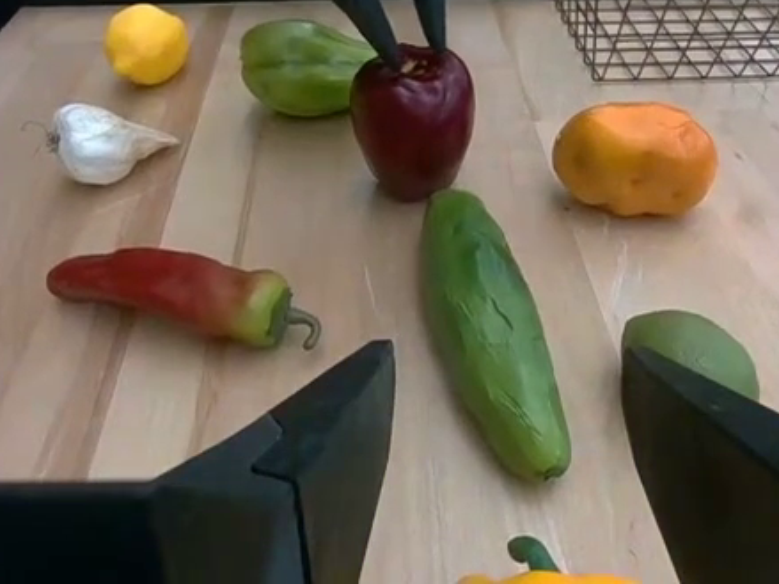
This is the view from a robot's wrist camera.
(1) Give your best guess for how wide the cucumber at (483,318) is.
Solution: approx. 1.8 in
(2) Which object lies further away from the lens, the green squash at (302,61) or the cucumber at (483,318)?
Solution: the green squash
(3) If I'm looking through this camera, how far away is the dark red apple at (412,103)?
Solution: approx. 11.7 in
